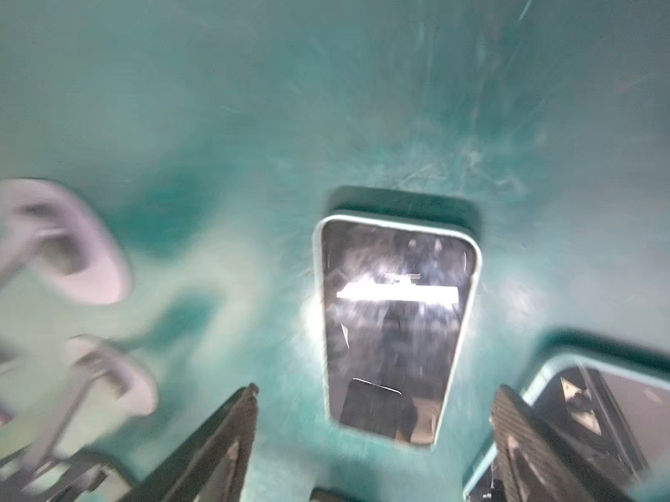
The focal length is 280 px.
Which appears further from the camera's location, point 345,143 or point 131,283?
point 131,283

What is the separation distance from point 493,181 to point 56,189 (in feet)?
0.81

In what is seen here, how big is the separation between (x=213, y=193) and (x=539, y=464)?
0.540 feet

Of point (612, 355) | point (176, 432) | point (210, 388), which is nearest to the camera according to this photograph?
point (612, 355)

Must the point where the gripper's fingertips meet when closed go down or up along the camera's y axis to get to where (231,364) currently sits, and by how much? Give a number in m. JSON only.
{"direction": "down", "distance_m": 0.029}

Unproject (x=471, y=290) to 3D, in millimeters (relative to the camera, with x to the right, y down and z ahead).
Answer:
(64, 17, 125)

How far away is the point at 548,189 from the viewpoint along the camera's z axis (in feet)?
0.33

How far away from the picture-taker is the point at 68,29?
143 millimetres

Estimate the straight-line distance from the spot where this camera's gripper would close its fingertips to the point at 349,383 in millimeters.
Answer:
95

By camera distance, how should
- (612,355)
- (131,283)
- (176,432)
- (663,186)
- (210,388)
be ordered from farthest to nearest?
(176,432), (210,388), (131,283), (612,355), (663,186)

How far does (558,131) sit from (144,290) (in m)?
0.25

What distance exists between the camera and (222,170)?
14.8cm

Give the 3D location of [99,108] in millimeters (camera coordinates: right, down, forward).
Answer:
(-118, -68, 157)

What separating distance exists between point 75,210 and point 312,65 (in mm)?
176

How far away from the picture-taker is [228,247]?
170 mm

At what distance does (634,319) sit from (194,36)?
21.9 centimetres

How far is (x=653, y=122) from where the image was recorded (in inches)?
3.16

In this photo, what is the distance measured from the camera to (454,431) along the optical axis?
175 millimetres

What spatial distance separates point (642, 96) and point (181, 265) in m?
0.23

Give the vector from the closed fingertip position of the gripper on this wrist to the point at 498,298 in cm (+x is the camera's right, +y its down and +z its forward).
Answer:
(6.5, -2.8, 3.0)

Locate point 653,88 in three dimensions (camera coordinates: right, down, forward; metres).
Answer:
(0.102, -0.049, 0.077)

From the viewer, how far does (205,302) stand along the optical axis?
0.20 meters

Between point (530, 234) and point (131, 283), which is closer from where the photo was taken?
point (530, 234)

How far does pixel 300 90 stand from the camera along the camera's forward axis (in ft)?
0.39

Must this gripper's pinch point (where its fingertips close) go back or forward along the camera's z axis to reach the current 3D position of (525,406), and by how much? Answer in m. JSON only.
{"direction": "back", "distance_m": 0.019}

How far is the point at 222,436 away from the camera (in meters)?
0.08
